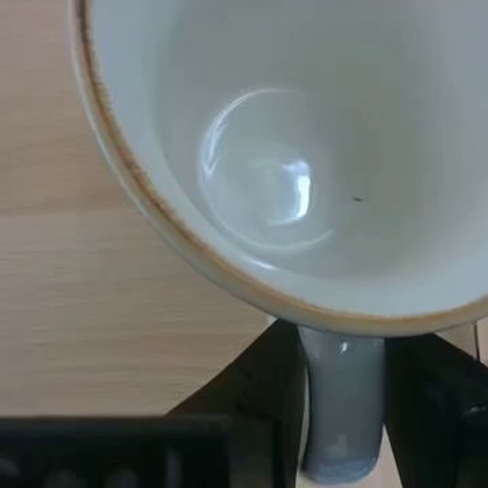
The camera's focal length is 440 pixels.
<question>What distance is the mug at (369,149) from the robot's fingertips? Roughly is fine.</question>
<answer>5 cm.</answer>
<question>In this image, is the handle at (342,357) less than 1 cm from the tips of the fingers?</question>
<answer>No.</answer>
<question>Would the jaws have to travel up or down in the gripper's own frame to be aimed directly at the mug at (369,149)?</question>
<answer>Up.</answer>
